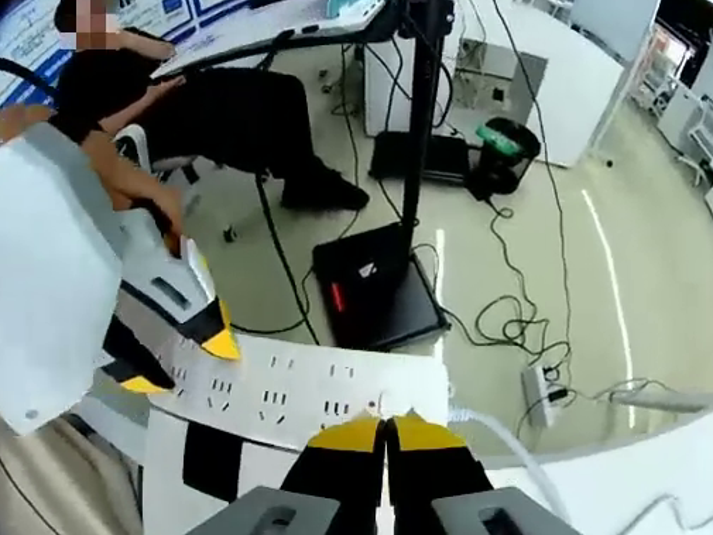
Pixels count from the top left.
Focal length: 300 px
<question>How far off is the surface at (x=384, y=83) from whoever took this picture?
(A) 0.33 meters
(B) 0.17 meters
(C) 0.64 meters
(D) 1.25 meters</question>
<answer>D</answer>
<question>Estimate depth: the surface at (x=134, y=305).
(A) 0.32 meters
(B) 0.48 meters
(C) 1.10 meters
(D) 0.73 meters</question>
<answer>C</answer>
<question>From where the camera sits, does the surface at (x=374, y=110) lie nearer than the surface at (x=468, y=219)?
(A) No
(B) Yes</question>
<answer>A</answer>
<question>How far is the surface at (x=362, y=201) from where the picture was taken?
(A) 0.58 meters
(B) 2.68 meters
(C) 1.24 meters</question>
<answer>C</answer>
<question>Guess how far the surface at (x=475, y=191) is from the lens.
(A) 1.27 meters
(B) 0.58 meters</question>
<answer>A</answer>
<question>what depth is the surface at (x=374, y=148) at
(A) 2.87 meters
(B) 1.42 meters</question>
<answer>B</answer>
